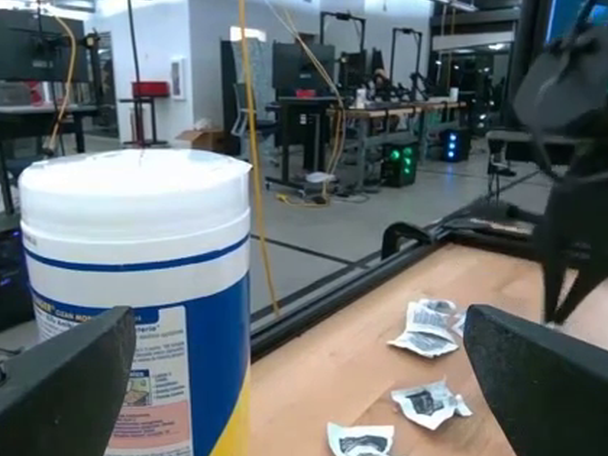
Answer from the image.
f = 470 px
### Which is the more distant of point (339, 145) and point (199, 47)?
Point (199, 47)

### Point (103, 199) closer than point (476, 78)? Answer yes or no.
Yes

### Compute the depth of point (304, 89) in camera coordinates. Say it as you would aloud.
Fourteen feet

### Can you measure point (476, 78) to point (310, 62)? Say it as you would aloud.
Seven feet

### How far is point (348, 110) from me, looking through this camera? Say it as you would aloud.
Fifteen feet

